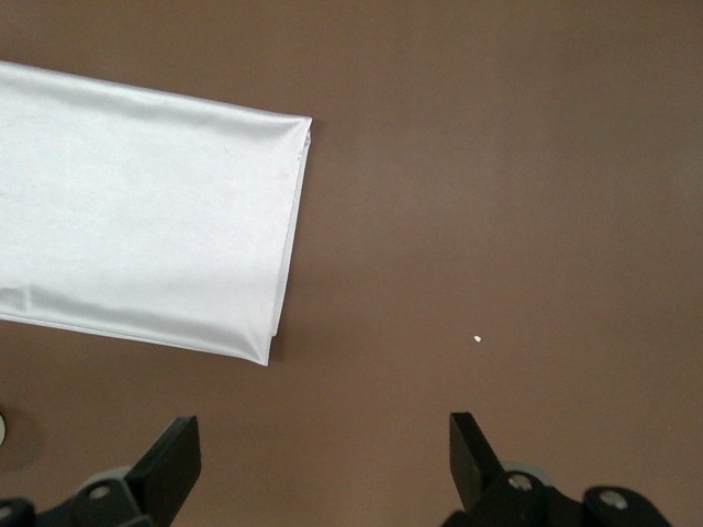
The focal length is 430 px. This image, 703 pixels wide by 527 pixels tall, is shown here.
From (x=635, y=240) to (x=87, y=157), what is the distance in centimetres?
78.5

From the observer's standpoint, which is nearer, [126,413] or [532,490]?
[532,490]

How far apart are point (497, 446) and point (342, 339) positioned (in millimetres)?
284

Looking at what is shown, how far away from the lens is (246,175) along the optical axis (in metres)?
0.586

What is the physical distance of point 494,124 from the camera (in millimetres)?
594

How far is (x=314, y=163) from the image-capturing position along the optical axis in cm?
59.2

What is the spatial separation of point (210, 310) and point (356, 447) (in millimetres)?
293

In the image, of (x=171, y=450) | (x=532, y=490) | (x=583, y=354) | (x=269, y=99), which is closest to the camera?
(x=532, y=490)

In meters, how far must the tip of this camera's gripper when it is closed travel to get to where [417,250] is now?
0.461

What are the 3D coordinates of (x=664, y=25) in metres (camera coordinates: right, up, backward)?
(0.431, 0.334, -0.587)

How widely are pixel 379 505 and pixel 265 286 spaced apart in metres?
0.371

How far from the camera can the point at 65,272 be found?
587 millimetres

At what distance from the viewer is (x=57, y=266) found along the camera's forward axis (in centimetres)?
58.6

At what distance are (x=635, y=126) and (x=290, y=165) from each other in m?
0.491

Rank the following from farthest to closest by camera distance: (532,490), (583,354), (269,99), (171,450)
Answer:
(583,354) → (269,99) → (171,450) → (532,490)

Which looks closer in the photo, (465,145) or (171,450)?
(171,450)

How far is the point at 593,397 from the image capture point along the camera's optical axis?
630mm

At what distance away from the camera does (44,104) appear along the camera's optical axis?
57.3 cm

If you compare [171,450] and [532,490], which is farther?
[171,450]

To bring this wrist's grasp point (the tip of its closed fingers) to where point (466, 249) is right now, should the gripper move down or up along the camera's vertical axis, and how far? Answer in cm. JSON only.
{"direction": "up", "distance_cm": 8.2}

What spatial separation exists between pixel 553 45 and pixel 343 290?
451 millimetres

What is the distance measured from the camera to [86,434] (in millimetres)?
612

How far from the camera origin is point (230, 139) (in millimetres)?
582

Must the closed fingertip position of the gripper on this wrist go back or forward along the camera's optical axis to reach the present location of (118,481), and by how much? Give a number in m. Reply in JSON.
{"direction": "back", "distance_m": 0.055}

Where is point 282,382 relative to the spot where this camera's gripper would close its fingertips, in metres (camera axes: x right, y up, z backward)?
(-0.093, -0.111, -0.452)

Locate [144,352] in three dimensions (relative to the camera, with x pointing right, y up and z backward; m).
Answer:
(-0.300, -0.126, -0.605)

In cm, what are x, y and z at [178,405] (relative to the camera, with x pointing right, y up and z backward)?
(-25.5, -20.4, -61.2)
